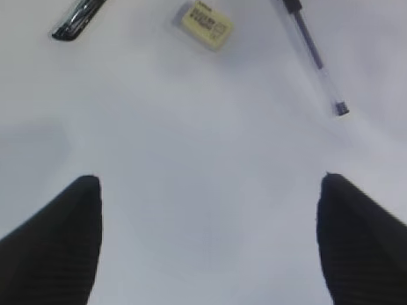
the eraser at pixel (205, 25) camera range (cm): 29.5
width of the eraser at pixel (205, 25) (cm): 2.3
